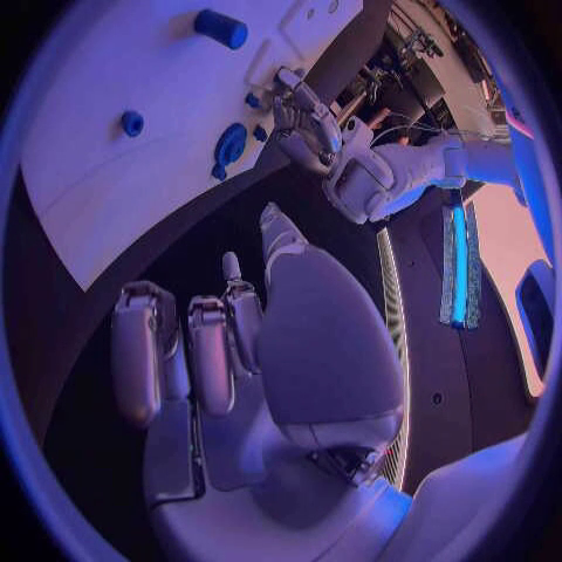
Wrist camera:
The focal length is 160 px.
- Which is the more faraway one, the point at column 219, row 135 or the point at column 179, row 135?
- The point at column 219, row 135
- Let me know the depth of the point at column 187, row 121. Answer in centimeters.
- 11.2 cm
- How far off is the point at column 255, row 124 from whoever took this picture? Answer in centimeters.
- 22.6 cm
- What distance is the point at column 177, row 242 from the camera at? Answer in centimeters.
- 28.8 cm
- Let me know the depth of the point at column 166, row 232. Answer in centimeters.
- 24.3 cm
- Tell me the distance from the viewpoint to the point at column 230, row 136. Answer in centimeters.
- 18.3 cm
